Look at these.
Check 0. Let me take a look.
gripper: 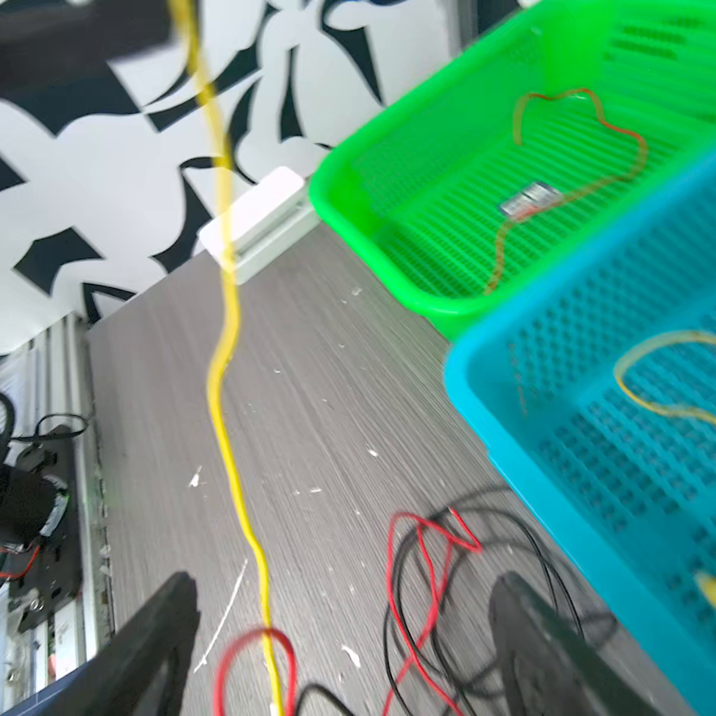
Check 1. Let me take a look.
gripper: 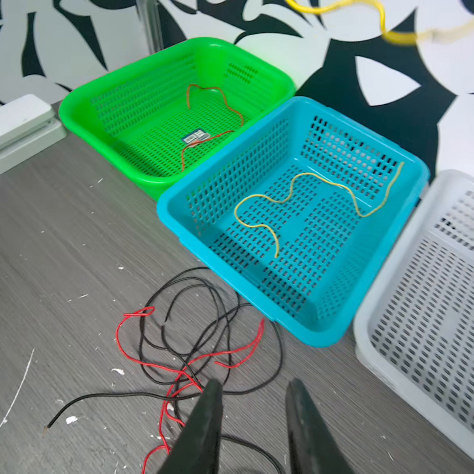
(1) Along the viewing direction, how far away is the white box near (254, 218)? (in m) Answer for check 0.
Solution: About 0.476 m from the camera.
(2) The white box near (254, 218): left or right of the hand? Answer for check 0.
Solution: Confirmed: left.
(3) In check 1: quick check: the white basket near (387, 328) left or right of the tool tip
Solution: Right, judging by the image.
